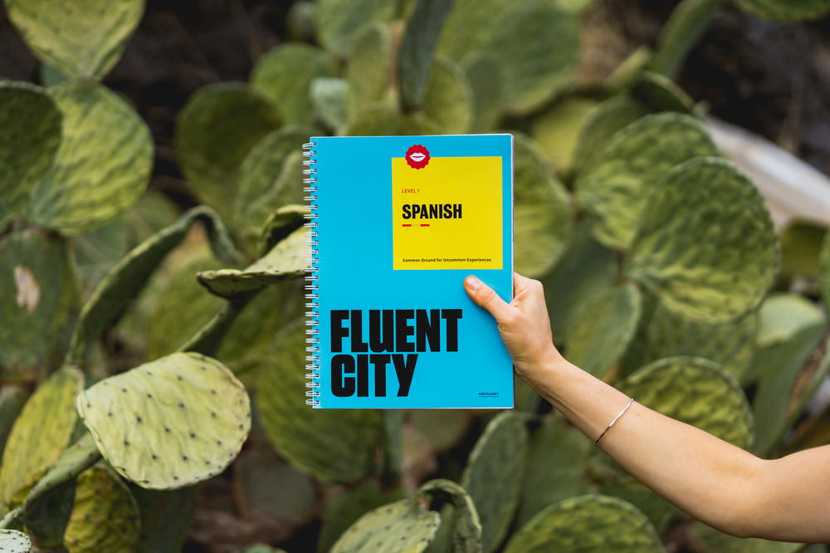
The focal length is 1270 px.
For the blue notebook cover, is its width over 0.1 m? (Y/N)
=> Y
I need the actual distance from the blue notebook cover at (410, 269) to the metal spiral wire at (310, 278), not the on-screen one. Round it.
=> 0.1 m
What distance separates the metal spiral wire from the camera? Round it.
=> 1.2 m
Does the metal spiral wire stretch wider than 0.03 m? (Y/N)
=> N
